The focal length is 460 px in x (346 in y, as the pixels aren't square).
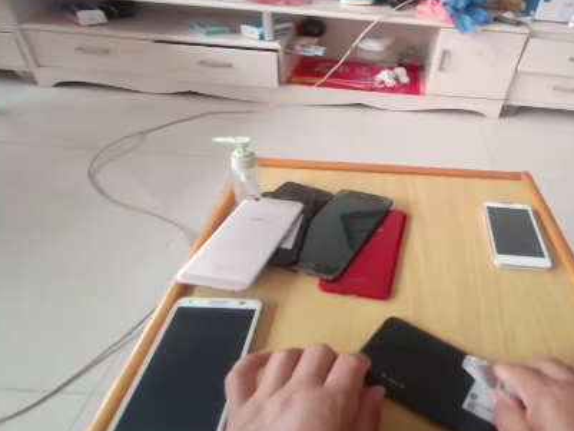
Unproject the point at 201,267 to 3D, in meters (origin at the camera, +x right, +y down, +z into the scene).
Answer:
(-0.078, 0.063, 0.520)

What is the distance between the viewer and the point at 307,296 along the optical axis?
1.659 ft

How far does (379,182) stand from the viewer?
0.641 m

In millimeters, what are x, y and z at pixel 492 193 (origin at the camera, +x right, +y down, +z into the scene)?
(288, -32, 613)

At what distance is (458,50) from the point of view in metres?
1.437

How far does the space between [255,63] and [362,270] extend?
144.1 cm

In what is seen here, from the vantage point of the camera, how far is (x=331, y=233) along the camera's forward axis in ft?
1.815

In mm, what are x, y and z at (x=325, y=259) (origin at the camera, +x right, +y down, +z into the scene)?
(45, 61, 525)

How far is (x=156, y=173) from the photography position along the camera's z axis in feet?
6.481

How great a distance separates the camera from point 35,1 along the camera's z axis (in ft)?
5.875

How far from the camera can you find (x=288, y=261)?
53.6cm

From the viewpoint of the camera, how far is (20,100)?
7.262 feet

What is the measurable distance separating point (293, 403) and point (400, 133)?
1728mm

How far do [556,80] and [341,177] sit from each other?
1429 millimetres

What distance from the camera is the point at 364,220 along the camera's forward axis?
562 millimetres
